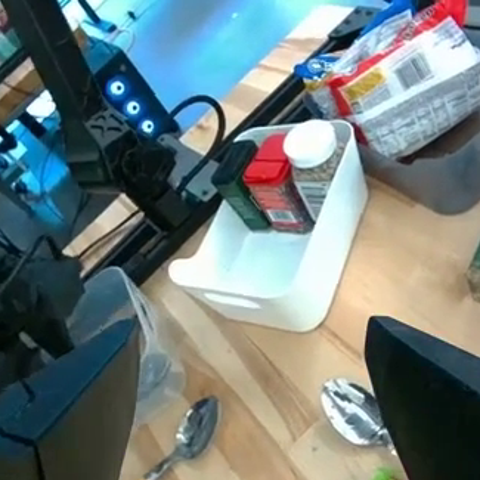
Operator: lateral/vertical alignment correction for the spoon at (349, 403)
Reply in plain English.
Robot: 0.089 m to the right and 0.172 m down in the gripper's frame.
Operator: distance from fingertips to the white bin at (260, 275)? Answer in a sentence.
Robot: It's 0.393 m.
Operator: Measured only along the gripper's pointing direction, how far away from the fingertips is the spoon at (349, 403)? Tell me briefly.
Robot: 0.206 m.
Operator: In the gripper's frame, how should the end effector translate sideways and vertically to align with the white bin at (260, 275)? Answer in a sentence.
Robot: In the gripper's own frame, pointing the fingers straight at the white bin at (260, 275) calls for a shift of 0.034 m to the right and 0.133 m down.
